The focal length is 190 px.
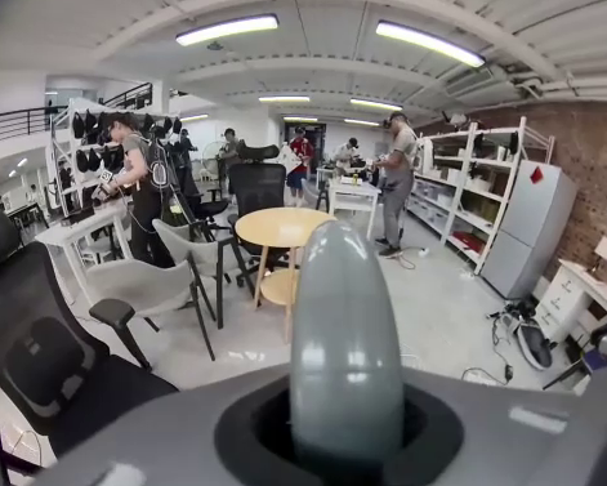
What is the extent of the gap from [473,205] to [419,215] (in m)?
1.198

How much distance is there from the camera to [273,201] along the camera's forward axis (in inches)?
69.52

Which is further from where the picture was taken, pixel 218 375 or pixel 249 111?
pixel 249 111

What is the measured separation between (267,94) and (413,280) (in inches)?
217.92

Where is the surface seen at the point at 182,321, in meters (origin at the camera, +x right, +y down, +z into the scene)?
(-0.901, 0.552, 1.253)

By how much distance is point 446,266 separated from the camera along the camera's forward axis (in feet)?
6.890

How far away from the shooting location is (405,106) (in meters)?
4.140

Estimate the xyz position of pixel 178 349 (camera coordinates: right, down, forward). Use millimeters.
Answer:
(-816, 656, 1035)

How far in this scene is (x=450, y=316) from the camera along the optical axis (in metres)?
1.312

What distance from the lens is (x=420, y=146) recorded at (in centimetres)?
188.8

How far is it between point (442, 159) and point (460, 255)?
1.764m

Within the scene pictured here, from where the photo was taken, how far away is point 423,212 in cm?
345.1

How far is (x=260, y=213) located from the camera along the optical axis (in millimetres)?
1258

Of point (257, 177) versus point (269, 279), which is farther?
point (257, 177)

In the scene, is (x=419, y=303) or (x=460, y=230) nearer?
(x=419, y=303)

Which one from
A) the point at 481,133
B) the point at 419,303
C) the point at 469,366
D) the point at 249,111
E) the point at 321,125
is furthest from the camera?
the point at 321,125

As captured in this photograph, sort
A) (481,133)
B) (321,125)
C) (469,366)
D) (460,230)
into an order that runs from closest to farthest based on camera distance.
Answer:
(469,366) < (481,133) < (460,230) < (321,125)

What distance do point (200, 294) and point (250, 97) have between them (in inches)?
207.91

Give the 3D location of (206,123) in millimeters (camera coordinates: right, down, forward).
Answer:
(-2894, -3572, 5151)

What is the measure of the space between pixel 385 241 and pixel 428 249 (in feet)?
2.036

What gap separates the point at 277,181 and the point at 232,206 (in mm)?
2592

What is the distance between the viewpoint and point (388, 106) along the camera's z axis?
3.751 metres

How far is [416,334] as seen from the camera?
3.847 ft
